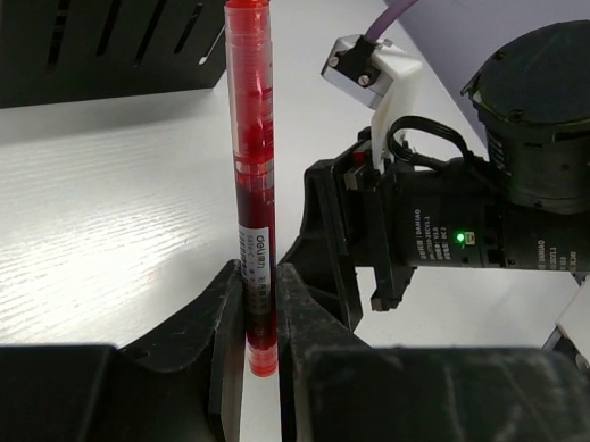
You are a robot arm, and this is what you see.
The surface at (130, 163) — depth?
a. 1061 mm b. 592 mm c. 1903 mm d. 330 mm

d. 330 mm

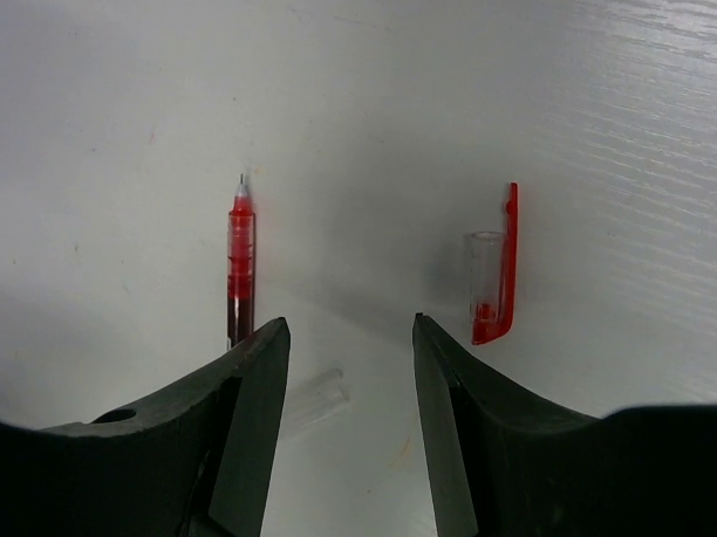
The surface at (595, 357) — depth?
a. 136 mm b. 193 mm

a. 136 mm

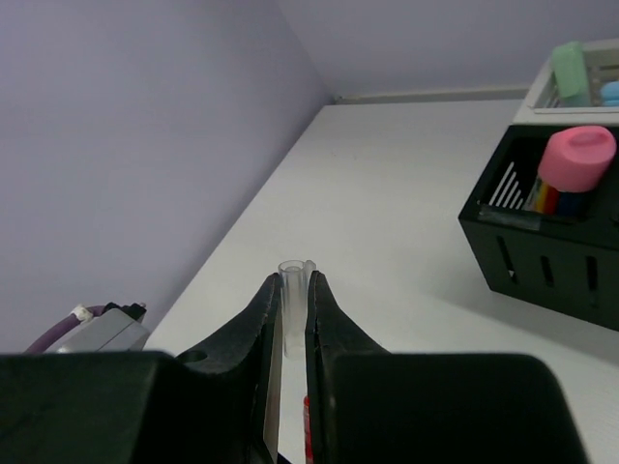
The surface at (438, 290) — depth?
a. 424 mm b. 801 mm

a. 424 mm

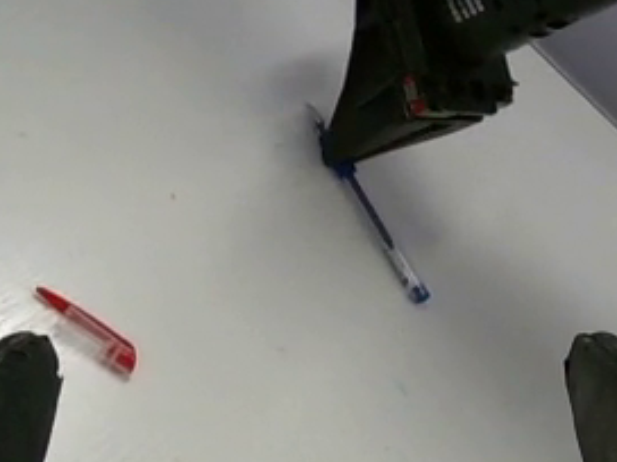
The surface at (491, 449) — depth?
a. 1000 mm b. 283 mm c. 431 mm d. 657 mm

c. 431 mm

